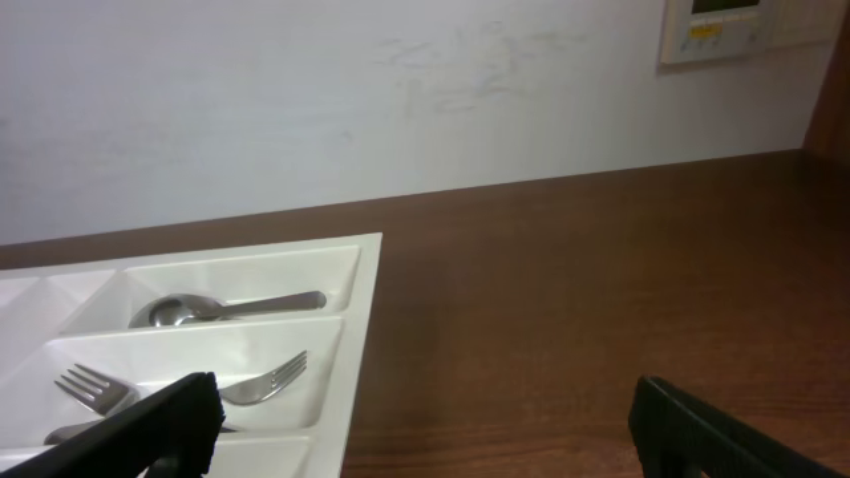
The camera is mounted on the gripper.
Operator: How far forward along the approach axis does the spoon at <178, 310> sit relative to the gripper's fingertips? Reply in plain English.
Robot: Still 26.3 centimeters.
Operator: Checking alignment with the spoon at <178, 310>: does the arm go left or right? Reply in plain English.
Robot: Left, as far as I can tell.
